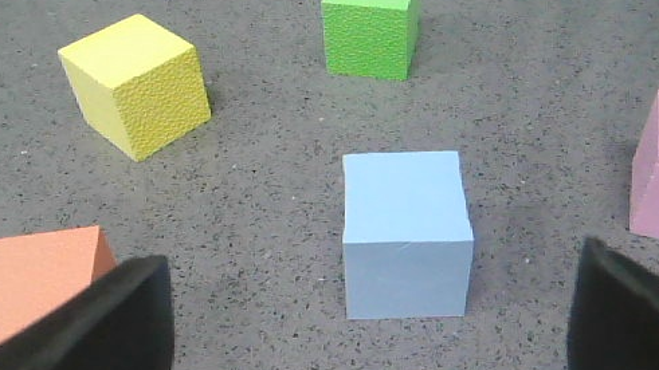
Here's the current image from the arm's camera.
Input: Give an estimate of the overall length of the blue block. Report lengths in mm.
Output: 84 millimetres
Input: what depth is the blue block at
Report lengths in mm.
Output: 298 millimetres
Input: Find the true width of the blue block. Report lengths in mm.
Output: 58 millimetres
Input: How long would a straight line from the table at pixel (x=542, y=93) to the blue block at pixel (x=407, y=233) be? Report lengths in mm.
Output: 215 millimetres
